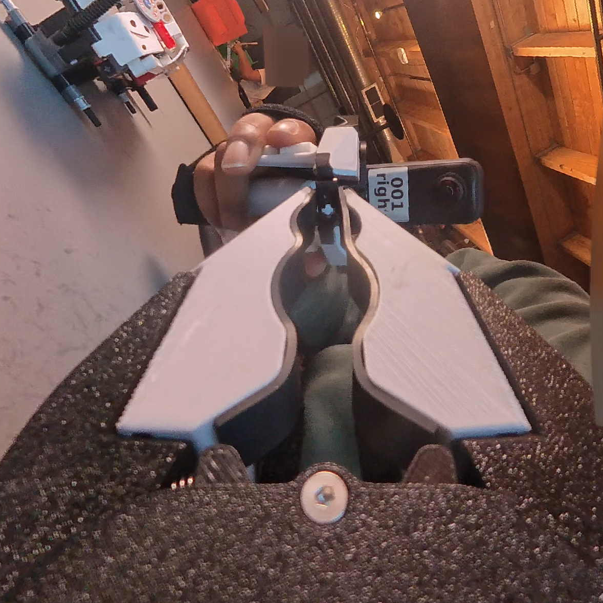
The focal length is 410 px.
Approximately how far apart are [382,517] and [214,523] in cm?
2.0

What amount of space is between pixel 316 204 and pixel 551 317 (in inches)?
12.33

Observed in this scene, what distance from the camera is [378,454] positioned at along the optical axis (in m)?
0.326

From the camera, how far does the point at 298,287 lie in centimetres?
10.9

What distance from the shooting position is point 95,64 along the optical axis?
25.6 cm

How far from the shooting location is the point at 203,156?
25.0cm

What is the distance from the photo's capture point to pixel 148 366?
0.260 feet

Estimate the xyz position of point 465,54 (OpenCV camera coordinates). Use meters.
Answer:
(1.641, -2.476, 3.628)

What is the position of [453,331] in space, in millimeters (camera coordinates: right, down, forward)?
(31, 5, 81)

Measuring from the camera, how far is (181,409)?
0.237 ft

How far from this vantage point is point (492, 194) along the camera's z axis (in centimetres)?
458.4

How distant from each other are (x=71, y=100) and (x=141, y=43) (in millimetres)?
70

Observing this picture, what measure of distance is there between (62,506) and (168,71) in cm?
35.4

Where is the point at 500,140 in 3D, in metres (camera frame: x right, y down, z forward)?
(2.171, -1.761, 4.062)

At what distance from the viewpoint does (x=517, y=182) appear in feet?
14.142

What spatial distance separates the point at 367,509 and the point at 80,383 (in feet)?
0.171

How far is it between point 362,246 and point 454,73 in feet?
15.292

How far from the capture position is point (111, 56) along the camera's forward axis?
0.769 feet
